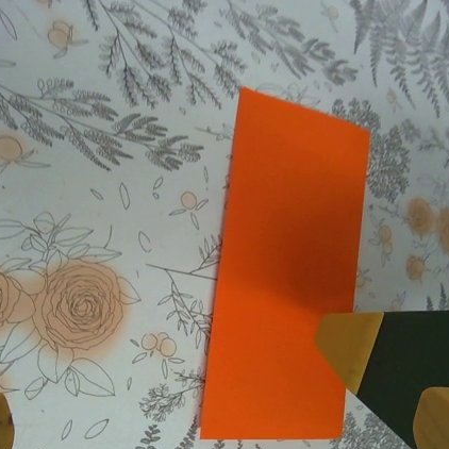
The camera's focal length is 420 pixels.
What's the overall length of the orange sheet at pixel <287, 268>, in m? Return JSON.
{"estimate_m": 0.201}

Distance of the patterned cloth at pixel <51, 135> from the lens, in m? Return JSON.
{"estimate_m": 0.194}

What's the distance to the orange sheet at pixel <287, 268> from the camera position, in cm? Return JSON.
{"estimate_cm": 25.0}

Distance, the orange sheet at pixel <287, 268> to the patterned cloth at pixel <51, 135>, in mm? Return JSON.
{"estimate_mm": 148}

